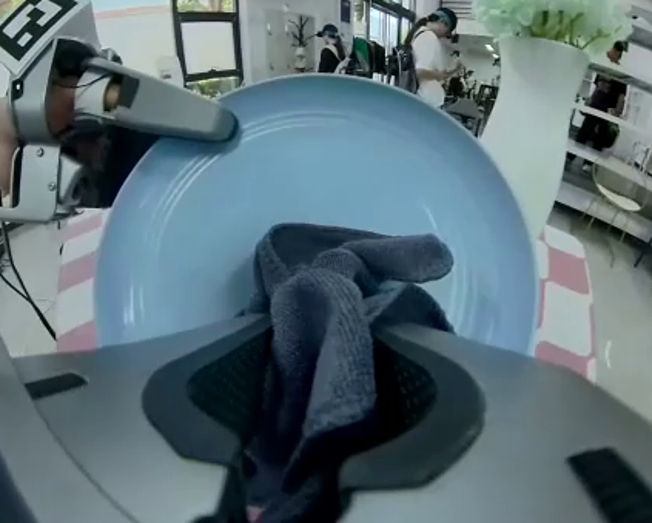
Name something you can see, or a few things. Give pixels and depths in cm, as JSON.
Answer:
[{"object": "dark grey cloth", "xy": [319, 338], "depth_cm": 9.7}]

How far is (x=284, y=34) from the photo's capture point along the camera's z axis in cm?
208.2

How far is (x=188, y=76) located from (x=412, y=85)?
2.851 meters

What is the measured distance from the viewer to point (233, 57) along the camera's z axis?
91.62 inches

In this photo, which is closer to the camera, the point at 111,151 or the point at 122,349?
the point at 122,349

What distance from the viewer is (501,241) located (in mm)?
143

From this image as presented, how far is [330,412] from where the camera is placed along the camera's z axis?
75mm

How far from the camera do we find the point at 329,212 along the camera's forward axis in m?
0.163

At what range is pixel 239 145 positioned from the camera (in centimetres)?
14.6

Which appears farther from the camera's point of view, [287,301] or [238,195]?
[238,195]

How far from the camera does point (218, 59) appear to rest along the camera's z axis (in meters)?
2.223

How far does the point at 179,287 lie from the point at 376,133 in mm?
183

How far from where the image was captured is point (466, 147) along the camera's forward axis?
0.134 m

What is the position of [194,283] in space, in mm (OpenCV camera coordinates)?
(-94, 19, 157)

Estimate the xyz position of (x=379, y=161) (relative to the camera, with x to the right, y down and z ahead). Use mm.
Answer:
(40, -71, 154)

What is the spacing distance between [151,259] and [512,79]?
0.302 meters

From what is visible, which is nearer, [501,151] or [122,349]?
[122,349]

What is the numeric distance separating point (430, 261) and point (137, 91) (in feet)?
0.609
